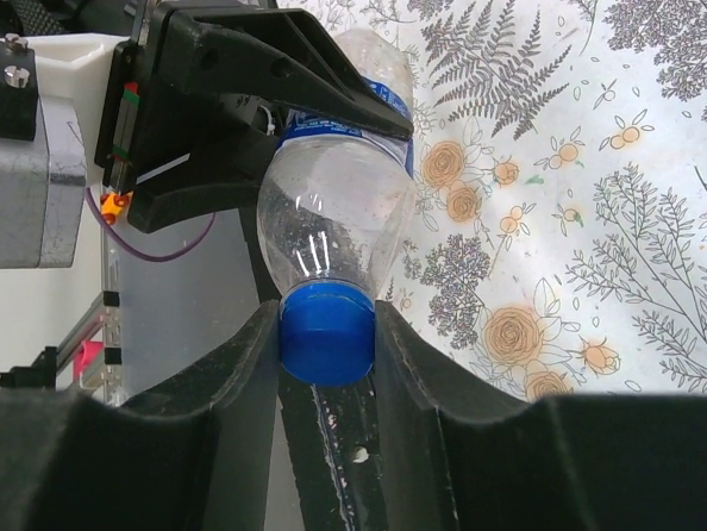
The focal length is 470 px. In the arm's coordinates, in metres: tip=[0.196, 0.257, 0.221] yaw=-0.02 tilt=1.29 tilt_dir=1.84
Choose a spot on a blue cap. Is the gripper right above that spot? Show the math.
Blue cap: pixel (326, 317)
Going straight down, the gripper lands at: (329, 310)
Gap right in the image ≈ 0.009 m
Gap up in the image ≈ -0.005 m
Image right, in the arm's axes = (cos(yaw), sin(yaw)) = (cos(-0.02), sin(-0.02)) = (1.000, -0.020)
Image up, in the arm's axes = (-sin(yaw), cos(yaw)) = (0.020, 1.000)
Move = gap right * image right + gap up * image up = 0.009 * (1.000, -0.020) + (-0.005) * (0.020, 1.000) = (0.009, -0.005) m
Goal = tip + move = (0.196, 0.257) + (0.009, -0.005) = (0.205, 0.252) m
Distance to move = sqrt(0.009^2 + (-0.005)^2) = 0.010 m
Lined up (within 0.02 m)? 0.010 < 0.02, so yes
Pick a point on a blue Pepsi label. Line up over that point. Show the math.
Blue Pepsi label: pixel (305, 125)
Going straight down, the gripper lands at: (329, 310)
Gap right in the image ≈ -0.029 m
Gap up in the image ≈ 0.086 m
Image right, in the arm's axes = (cos(yaw), sin(yaw)) = (cos(-0.02), sin(-0.02)) = (1.000, -0.020)
Image up, in the arm's axes = (-sin(yaw), cos(yaw)) = (0.020, 1.000)
Move = gap right * image right + gap up * image up = -0.029 * (1.000, -0.020) + 0.086 * (0.020, 1.000) = (-0.027, 0.087) m
Goal = tip + move = (0.196, 0.257) + (-0.027, 0.087) = (0.169, 0.344) m
Distance to move = sqrt((-0.027)^2 + 0.087^2) = 0.091 m
Lined up before the move (within 0.02 m)? 0.091 >= 0.02, so no
